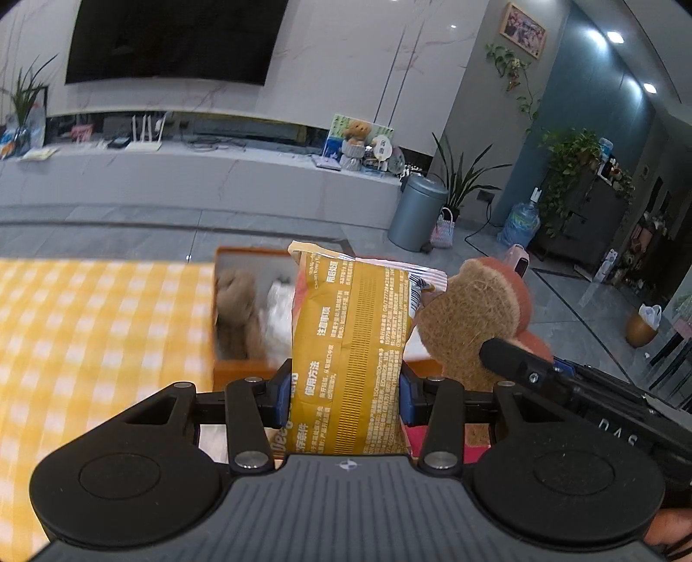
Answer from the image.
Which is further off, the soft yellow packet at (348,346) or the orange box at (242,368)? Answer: The orange box.
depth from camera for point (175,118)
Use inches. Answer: 56.5 in.
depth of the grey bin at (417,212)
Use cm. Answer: 169.9 cm.
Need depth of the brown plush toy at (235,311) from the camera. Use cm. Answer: 34.5 cm.
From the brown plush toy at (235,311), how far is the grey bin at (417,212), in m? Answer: 1.511 m.
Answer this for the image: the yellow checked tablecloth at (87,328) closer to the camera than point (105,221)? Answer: Yes.
